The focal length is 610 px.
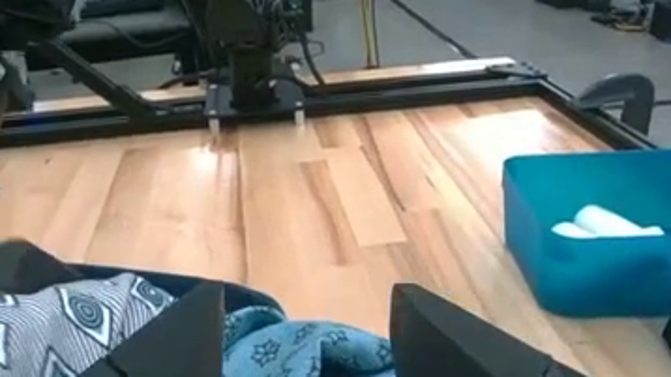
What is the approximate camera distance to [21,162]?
2.208 ft

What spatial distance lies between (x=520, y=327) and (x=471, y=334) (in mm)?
354

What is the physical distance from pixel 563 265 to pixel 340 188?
0.778ft

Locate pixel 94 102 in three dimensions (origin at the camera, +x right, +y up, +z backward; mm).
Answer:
(-331, 119, -807)

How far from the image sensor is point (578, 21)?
4563mm

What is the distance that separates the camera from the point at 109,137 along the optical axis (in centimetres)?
73.6

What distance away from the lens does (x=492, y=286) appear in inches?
17.97

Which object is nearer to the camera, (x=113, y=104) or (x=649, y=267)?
(x=649, y=267)

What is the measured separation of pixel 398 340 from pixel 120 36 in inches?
41.39

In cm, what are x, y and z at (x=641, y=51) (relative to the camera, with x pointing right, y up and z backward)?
(179.6, 80.9, -386.5)

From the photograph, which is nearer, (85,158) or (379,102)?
(85,158)

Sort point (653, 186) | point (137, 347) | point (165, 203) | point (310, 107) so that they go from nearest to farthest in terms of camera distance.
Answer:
point (137, 347) → point (653, 186) → point (165, 203) → point (310, 107)

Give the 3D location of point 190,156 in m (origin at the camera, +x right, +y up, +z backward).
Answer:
(-0.165, 0.036, -0.676)

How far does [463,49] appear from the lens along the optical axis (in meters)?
4.022

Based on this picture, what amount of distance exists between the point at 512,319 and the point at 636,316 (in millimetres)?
81

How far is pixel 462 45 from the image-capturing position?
13.523ft

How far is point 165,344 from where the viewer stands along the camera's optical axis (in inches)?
3.03

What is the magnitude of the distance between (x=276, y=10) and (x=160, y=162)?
22.5 cm

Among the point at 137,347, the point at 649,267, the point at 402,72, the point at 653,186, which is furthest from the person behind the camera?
the point at 402,72

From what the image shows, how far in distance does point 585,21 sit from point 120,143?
4465 mm

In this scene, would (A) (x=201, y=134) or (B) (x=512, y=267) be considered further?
(A) (x=201, y=134)

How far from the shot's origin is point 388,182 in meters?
0.608

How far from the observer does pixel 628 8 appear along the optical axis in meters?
4.527
